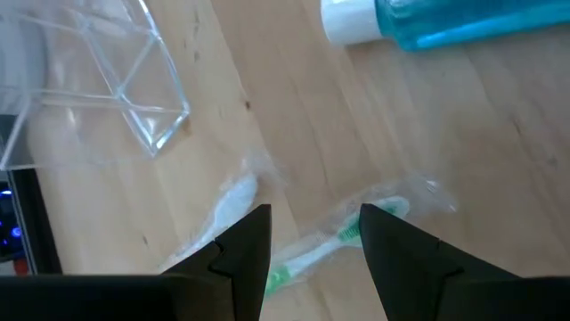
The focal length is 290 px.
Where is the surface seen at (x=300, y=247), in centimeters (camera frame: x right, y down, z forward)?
(0.7, 4.2, 14.5)

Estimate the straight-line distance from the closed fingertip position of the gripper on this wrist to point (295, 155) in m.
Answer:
0.040

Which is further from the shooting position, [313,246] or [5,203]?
[5,203]

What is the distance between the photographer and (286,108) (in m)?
0.143

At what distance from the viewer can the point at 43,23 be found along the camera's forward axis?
278 mm

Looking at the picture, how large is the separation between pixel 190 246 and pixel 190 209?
24mm

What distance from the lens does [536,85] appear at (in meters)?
0.093

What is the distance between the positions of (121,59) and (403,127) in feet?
0.677

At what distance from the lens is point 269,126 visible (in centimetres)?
14.9

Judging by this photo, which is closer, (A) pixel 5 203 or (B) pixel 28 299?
(B) pixel 28 299

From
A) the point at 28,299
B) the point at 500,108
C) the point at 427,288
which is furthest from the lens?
the point at 500,108

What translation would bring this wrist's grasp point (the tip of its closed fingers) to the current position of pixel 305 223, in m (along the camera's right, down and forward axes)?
(-0.001, 0.010, 0.032)

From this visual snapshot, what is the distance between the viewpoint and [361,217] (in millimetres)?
106

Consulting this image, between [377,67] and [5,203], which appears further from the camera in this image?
[5,203]

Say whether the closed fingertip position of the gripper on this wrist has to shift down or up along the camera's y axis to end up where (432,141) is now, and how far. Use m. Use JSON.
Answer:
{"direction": "up", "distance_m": 0.027}

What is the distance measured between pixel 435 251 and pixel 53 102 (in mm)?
350

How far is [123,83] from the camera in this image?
21.4cm

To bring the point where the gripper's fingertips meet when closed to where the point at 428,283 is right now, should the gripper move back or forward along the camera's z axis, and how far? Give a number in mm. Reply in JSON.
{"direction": "back", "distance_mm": 47}

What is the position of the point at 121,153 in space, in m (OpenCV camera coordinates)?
(-0.130, -0.007, 0.224)

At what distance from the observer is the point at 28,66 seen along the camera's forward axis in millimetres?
263

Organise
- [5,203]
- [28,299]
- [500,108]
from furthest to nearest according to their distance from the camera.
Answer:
[5,203]
[500,108]
[28,299]

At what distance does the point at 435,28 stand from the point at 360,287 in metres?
0.108

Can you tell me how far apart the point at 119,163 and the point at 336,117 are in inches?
7.21

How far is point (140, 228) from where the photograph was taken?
0.716 feet

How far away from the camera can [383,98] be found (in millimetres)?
118

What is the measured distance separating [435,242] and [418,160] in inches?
1.86

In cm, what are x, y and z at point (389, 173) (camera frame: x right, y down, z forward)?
(4.2, 0.4, 11.9)
